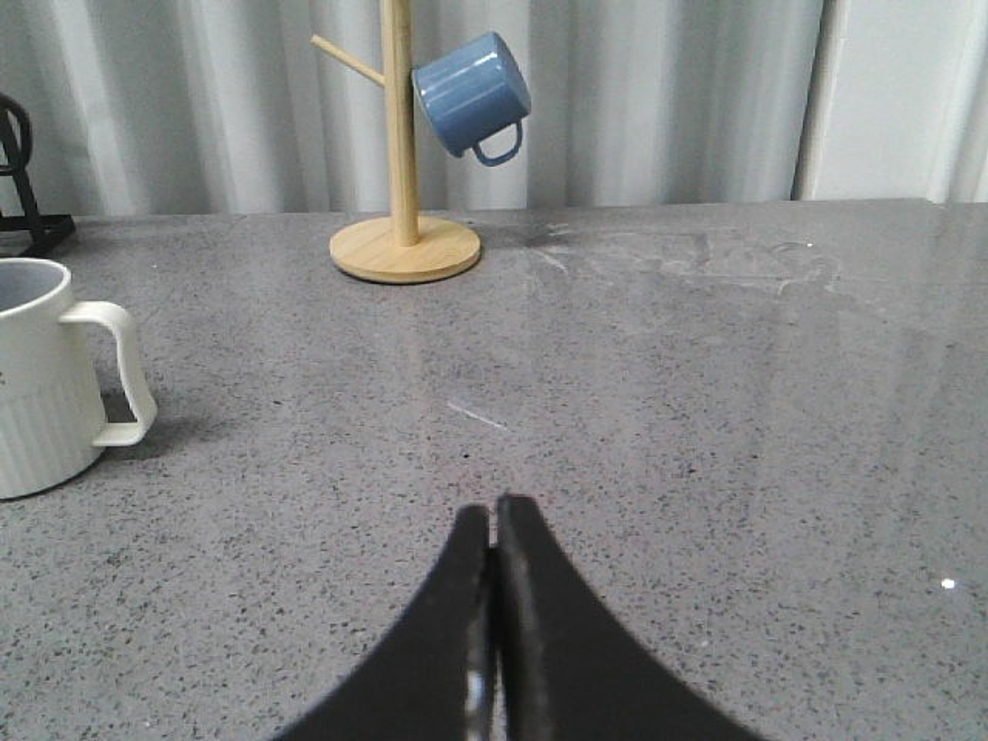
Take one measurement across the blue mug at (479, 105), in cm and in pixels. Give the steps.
Physical size ≈ 7.6 cm
Edges: (434, 129), (523, 83)
Size in the image = sqrt((523 - 434)^2 + (129 - 83)^2) = 100 px
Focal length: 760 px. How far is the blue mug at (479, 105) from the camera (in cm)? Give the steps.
Distance from the camera = focal length * physical size / size in the image = 760 * 7.6 / 100 = 57.8 cm
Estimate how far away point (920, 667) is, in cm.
27.8
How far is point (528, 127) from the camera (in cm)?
74.4
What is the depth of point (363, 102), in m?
0.712
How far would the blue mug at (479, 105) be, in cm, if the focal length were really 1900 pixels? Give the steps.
Distance from the camera = focal length * physical size / size in the image = 1900 * 7.6 / 100 = 144.4 cm
